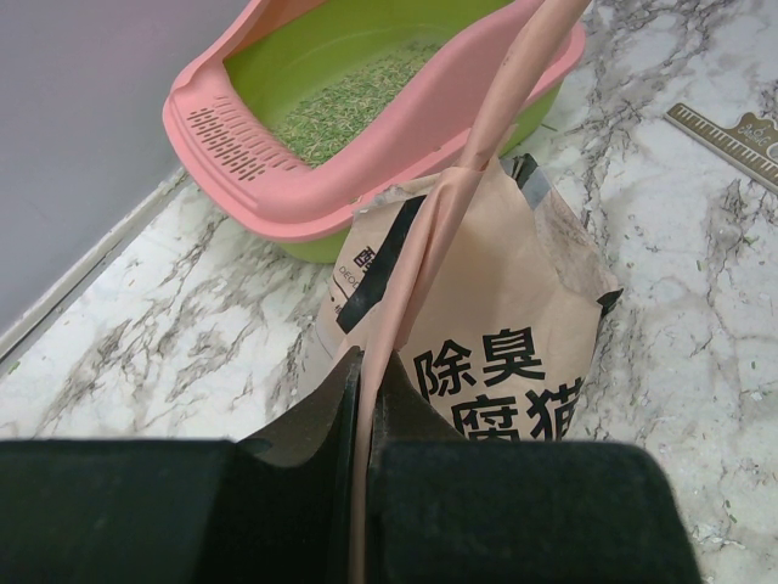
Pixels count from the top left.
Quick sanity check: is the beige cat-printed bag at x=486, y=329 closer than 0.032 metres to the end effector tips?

No.

